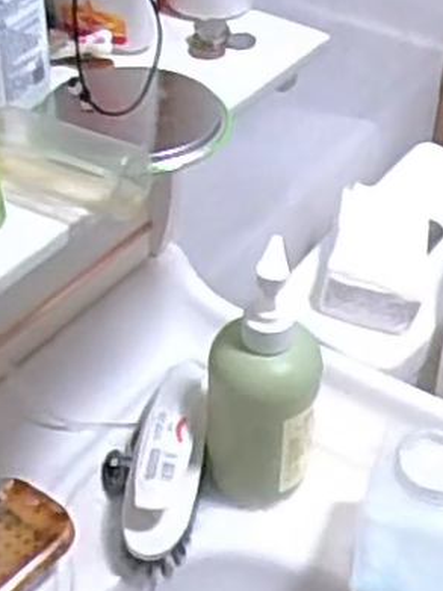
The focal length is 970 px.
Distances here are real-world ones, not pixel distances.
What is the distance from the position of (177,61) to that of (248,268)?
43.1cm

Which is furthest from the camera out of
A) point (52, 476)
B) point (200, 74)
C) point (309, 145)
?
point (309, 145)

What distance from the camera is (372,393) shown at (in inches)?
26.37

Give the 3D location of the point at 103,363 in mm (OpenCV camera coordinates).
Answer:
(-83, 48, 693)

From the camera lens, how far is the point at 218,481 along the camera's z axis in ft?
2.15

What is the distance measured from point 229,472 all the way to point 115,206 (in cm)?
28.9

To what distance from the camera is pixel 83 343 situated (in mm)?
683

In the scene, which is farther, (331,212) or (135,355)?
(331,212)

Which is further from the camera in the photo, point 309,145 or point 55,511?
point 309,145

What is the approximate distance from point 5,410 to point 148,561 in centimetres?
13.1

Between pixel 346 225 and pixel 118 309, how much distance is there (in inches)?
13.65

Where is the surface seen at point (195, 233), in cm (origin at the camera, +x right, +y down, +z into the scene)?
(-2.3, -5.7, 88.2)

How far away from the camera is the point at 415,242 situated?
101.2 cm

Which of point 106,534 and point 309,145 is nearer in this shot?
point 106,534

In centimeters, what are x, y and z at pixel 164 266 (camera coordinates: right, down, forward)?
(-4.2, -2.2, 71.8)

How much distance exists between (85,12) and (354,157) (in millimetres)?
623

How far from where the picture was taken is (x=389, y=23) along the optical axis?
1.24 metres

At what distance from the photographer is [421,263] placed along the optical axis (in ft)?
3.30

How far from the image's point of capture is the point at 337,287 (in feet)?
2.85

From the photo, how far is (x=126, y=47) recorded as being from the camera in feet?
1.66

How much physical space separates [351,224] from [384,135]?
0.676ft

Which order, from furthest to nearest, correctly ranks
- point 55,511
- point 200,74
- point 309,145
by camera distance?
point 309,145, point 55,511, point 200,74

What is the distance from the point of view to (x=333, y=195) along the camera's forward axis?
1.01m
